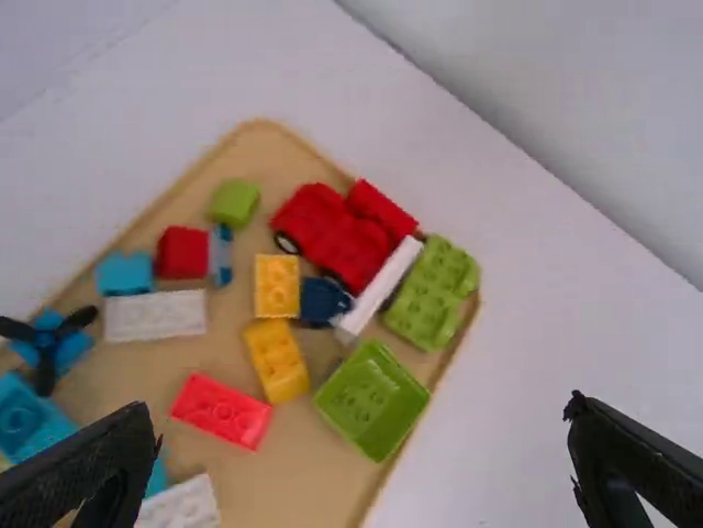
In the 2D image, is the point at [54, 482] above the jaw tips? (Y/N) N
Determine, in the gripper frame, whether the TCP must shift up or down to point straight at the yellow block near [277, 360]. down
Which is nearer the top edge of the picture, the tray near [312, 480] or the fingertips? the fingertips
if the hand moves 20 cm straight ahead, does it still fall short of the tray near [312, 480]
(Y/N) N
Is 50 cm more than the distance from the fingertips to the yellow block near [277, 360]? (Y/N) Y
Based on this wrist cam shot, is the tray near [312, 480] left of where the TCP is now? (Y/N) Y
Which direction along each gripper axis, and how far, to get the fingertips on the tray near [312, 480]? left 3.6 cm; down 20.2 cm; forward 14.0 cm
